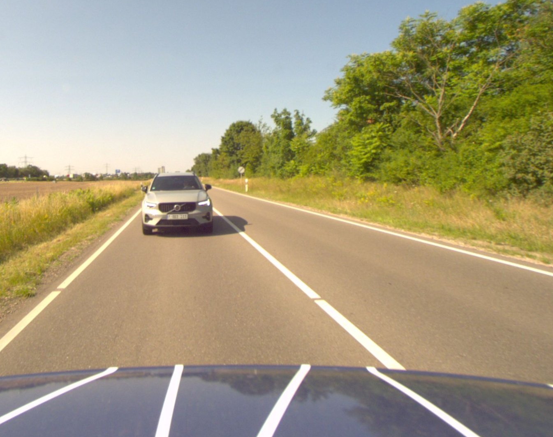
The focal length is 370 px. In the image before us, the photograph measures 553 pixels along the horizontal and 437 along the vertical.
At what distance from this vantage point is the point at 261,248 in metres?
8.50

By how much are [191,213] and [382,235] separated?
4769 mm

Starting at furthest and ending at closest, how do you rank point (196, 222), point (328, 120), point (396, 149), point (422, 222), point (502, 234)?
point (328, 120) > point (396, 149) > point (422, 222) > point (502, 234) > point (196, 222)

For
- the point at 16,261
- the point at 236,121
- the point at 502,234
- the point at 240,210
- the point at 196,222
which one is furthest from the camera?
the point at 236,121

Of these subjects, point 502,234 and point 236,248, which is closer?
point 236,248

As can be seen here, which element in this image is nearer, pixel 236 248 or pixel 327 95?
pixel 236 248

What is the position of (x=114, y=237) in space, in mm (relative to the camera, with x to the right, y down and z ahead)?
(-4449, 566, 9666)

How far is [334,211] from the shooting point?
1660 centimetres

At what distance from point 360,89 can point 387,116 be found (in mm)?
1900

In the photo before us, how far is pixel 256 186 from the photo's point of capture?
28.8 metres

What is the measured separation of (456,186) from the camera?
1403 cm

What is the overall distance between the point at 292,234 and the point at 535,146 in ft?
21.0

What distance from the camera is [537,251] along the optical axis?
8753 millimetres

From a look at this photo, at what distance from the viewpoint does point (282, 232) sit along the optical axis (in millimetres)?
10696

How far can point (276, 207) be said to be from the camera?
59.1ft

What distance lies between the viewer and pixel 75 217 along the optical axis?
13408 mm

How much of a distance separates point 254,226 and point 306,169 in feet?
58.5

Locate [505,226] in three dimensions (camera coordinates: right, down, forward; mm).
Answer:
(5254, 103, 10902)

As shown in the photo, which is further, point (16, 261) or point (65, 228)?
point (65, 228)

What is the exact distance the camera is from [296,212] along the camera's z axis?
15.8 m

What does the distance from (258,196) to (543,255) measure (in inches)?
755

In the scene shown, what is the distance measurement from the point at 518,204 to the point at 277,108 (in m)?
23.3

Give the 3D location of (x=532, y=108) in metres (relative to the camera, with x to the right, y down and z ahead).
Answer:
(8.03, -3.73, 14.56)
